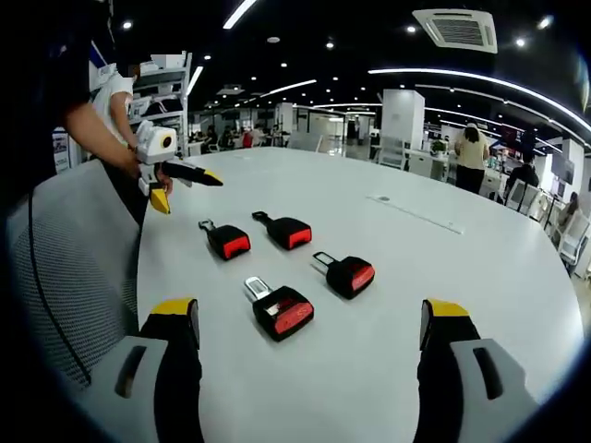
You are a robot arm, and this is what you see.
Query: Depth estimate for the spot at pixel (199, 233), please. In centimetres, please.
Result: 36.8 centimetres.
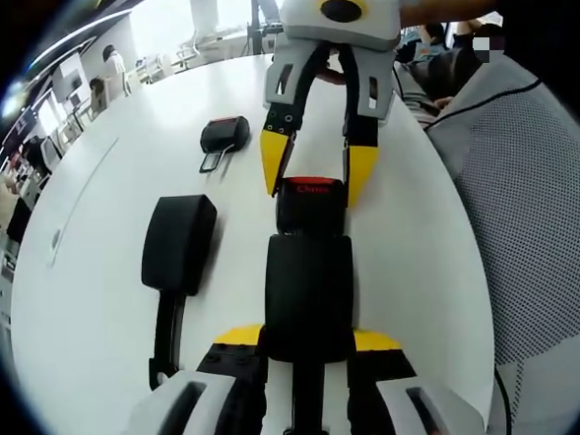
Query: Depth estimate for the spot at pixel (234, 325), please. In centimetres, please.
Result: 12.4 centimetres.
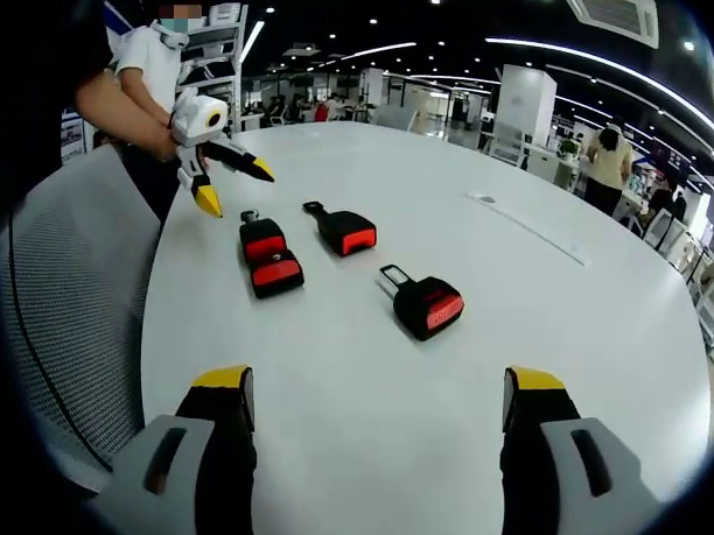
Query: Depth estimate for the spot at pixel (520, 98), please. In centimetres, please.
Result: 308.7 centimetres.
